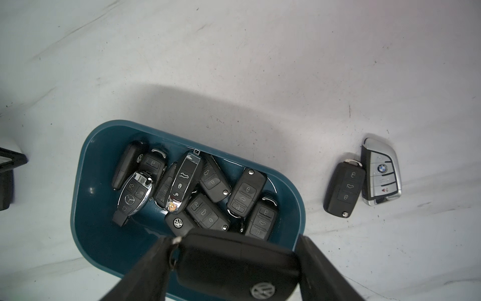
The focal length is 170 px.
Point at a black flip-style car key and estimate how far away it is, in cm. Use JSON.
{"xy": [214, 184], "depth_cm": 21.5}
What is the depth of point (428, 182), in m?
0.210
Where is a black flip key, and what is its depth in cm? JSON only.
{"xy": [344, 187], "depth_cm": 20.5}
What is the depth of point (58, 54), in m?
0.242
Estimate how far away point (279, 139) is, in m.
0.223
